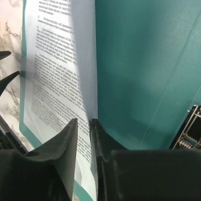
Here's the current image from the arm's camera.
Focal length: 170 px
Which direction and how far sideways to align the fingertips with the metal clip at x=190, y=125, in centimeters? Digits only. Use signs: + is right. 8.0
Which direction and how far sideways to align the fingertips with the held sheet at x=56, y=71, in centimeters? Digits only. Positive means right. -3.9
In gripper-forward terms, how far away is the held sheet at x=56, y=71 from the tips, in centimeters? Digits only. 8.9
